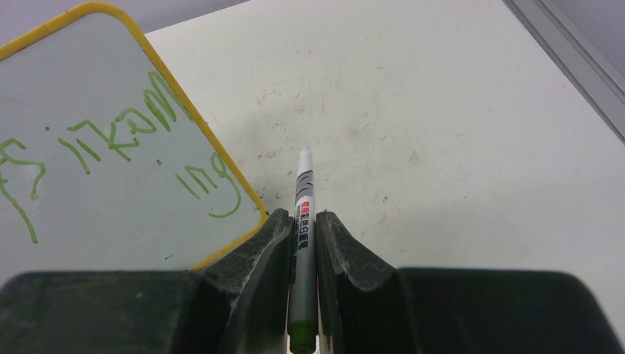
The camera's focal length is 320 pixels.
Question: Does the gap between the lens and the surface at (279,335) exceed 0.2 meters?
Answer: no

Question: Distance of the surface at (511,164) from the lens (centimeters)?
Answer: ~30.3 centimeters

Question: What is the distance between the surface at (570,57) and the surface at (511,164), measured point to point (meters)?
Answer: ~0.173 meters

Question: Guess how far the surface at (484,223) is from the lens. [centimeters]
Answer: ~28.1 centimeters

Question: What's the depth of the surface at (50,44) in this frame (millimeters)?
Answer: ~190 millimeters

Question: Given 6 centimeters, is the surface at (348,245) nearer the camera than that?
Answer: no

